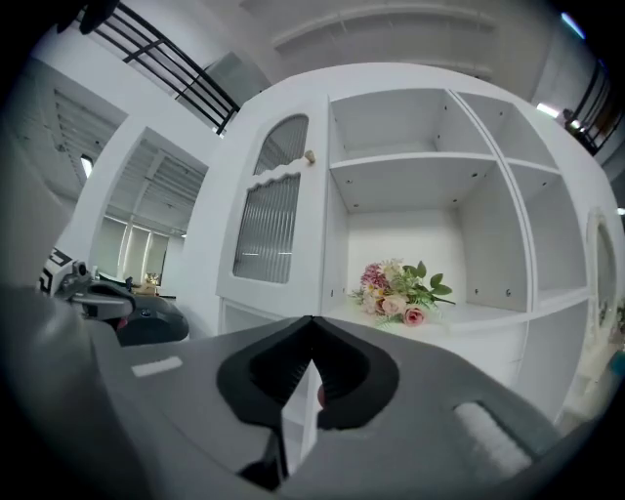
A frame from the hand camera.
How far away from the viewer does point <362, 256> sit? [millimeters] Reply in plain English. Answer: About 459 mm from the camera.
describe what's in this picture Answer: A fisheye view past a grey and black gripper towards a white cabinet with open compartments, a ribbed-glass door and a bunch of flowers, in a room with a black railing up high.
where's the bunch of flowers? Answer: The flowers are on a shelf in the open cabinet, to the right of the glass-panelled door.
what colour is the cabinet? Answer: White
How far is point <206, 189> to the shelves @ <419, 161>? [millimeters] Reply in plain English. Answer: My estimate is 1499 mm.
